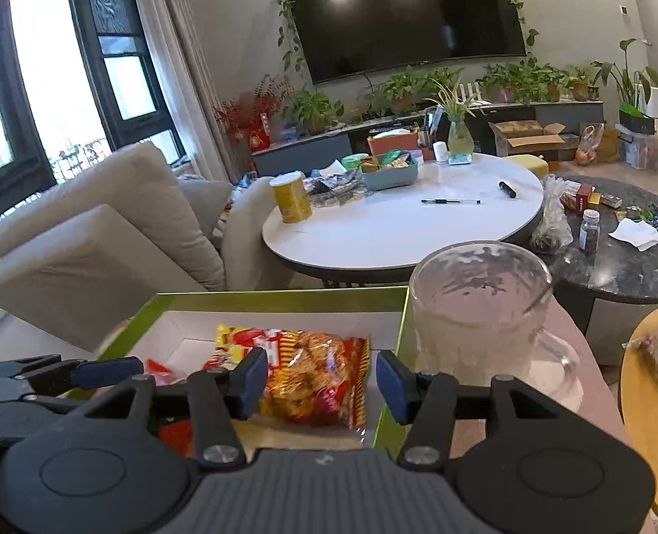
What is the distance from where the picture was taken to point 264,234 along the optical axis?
900 mm

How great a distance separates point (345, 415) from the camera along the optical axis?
21.6cm

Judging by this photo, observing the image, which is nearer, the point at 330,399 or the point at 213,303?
the point at 330,399

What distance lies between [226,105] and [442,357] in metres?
2.508

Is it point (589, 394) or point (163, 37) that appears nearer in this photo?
point (589, 394)

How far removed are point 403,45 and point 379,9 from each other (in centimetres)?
31.0

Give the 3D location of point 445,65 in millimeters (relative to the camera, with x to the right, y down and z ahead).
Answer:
(812, -1406, 1983)

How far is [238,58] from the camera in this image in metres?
2.090

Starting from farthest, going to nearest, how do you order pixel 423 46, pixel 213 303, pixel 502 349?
pixel 423 46 > pixel 213 303 > pixel 502 349

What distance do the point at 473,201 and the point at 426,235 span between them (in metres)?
0.189

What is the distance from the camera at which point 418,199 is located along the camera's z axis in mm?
826

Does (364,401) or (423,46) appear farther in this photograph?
(423,46)

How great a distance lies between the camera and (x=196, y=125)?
2.023 meters

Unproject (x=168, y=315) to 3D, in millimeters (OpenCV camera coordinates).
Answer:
(-188, 57, 367)

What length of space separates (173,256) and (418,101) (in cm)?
203.6

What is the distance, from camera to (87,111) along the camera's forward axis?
54.36 inches

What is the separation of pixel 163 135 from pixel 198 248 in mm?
1847

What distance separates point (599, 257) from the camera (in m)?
0.565

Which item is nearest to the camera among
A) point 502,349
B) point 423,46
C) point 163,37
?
point 502,349

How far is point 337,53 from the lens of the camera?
2023 mm

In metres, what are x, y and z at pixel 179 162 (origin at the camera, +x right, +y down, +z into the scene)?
(-1.023, -0.727, 2.117)

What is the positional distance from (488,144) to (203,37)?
2.198m

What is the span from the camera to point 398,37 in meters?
1.912
